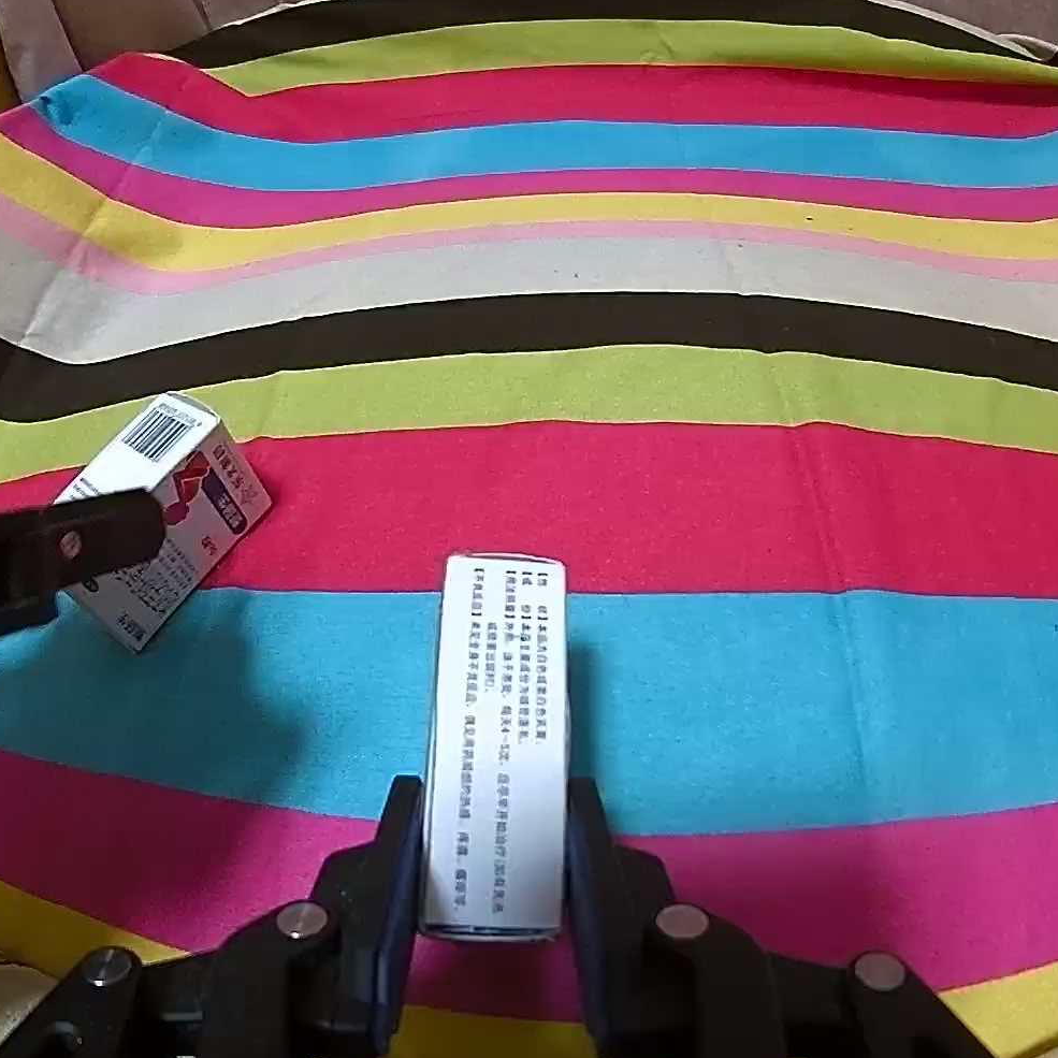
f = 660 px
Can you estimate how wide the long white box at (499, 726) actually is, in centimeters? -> 2.4 cm.
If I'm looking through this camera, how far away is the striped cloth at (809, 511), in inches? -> 7.0 in.
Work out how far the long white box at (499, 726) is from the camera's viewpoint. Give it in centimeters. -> 11.4 cm.
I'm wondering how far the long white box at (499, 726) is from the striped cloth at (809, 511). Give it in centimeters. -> 12.2 cm.
